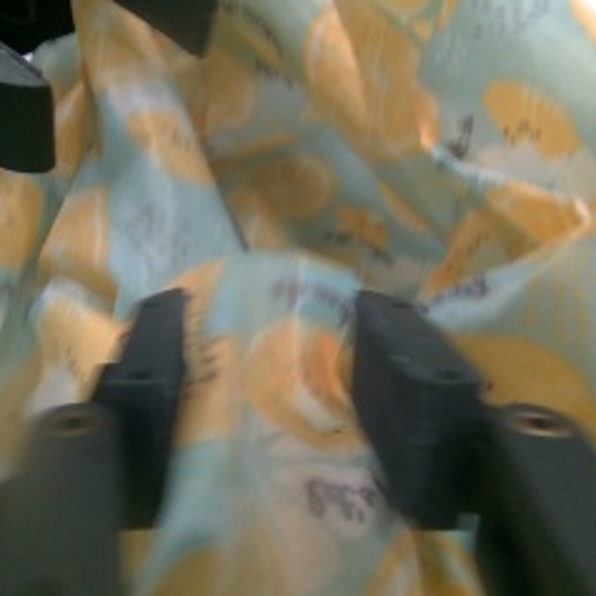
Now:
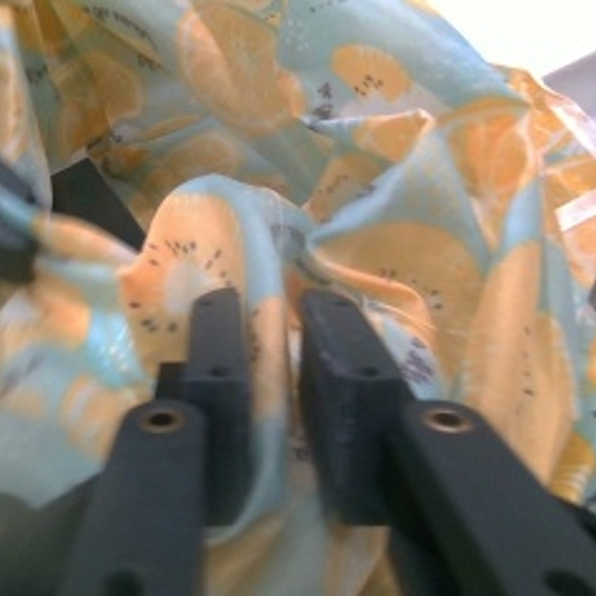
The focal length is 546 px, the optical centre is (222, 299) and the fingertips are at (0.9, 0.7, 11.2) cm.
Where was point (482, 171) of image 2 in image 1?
out of view
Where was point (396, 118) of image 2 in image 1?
[543, 197]
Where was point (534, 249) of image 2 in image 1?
out of view
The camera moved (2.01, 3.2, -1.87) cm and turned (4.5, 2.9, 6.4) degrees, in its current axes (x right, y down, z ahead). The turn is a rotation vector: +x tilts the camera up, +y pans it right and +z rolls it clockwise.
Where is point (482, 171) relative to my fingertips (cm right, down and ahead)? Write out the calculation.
Match in image 1: out of view, so can't triangulate
Estimated depth ≈ 14.5 cm
Right of the camera = (x − centre x) × depth ÷ focal length = (482 − 222) × 14.5 ÷ 546 = 6.9 cm
Down from the camera = (y − centre y) × depth ÷ focal length = (171 − 299) × 14.5 ÷ 546 = -3.4 cm
From the fingertips = (right, down, depth) − fingertips = (6.9, -3.4, 14.5) − (0.9, 0.7, 11.2) = (6.0, -4.1, 3.3) cm
Between the fingers? no
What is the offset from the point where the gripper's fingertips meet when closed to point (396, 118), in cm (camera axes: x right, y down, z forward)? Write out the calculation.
Match in image 1: (543, 197)
Lens distortion: small
Corrected for the turn = (543, 197) rotated by (-4.5, -2.9, -6.4) degrees = (493, 211)
Shift in x = 493 − 396 = 97 px
Pixels from centre = 493 − 222 = 271 px
Depth = (focal length × move right − pixels from centre × move ahead) ÷ shift = (546 × 2.01 − 271 × (-1.87)) ÷ 97 = (1097.46 − (-506.77)) ÷ 97 = 1604.23 ÷ 97 = 16.5 cm
Right of the camera = (x − centre x) × depth ÷ focal length = (396 − 222) × 16.5 ÷ 546 = 5.3 cm
Down from the camera = (y − centre y) × depth ÷ focal length = (118 − 299) × 16.5 ÷ 546 = -5.5 cm
From the fingertips = (right, down, depth) − fingertips = (5.3, -5.5, 16.5) − (0.9, 0.7, 11.2) = (4.4, -6.2, 5.3) cm
Between the fingers? no
